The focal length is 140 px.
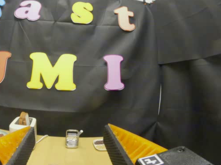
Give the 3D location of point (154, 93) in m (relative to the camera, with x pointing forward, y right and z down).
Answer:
(1.166, 0.365, 0.108)

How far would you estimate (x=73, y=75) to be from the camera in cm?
99.6

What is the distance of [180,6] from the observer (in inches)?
39.49

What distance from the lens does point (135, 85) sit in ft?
3.71

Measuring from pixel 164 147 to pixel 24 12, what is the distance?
175.9 cm

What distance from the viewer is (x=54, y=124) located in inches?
35.73

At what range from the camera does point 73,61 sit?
1.01 metres

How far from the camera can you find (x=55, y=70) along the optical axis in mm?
961

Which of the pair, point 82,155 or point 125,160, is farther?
point 82,155

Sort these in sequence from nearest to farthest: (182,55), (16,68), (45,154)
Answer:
(45,154), (16,68), (182,55)

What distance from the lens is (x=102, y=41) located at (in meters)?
1.11

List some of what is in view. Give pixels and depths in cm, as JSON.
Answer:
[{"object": "small metal rack", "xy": [72, 138], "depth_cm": 70.2}, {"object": "little dish", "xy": [99, 144], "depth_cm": 75.1}]

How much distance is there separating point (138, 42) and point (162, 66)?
31.3 centimetres

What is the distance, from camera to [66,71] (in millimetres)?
987

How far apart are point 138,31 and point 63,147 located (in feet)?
3.79

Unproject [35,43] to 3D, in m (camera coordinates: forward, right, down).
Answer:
(0.944, -0.551, -0.340)

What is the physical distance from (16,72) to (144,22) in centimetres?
122.0
